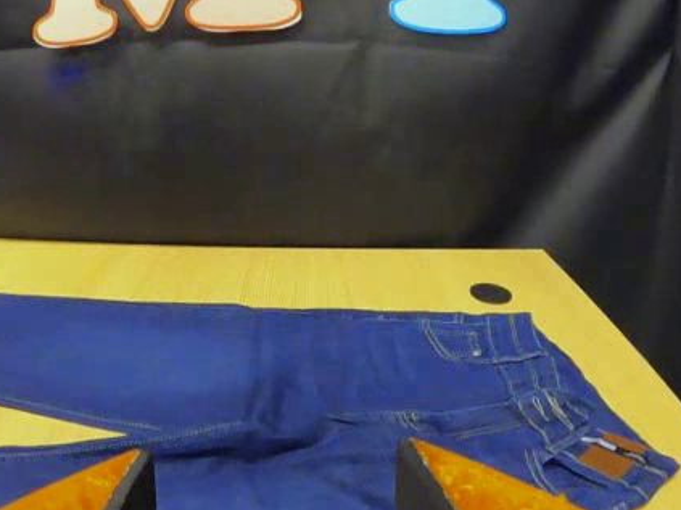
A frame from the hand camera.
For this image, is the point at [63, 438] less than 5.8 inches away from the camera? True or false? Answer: false
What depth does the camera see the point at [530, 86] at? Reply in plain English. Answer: Somewhere near 23.6 inches.
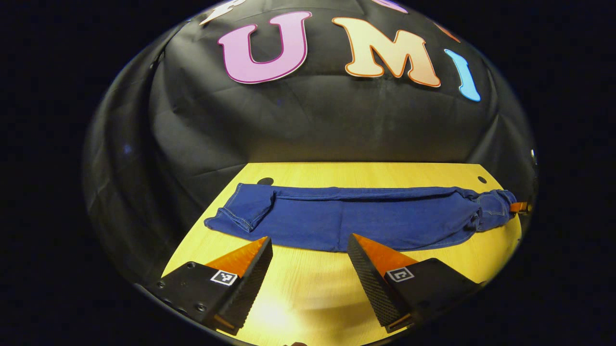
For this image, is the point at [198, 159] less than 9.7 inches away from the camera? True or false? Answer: false
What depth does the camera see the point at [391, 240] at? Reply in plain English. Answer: Somewhere near 8.7 inches.
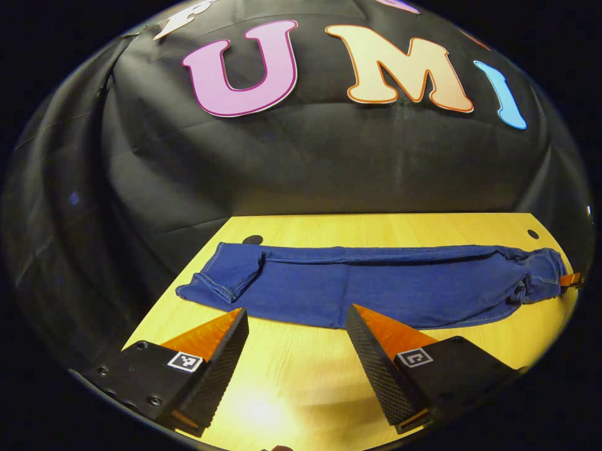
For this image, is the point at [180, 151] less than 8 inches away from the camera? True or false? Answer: false
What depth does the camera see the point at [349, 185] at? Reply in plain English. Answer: Somewhere near 16.8 inches.
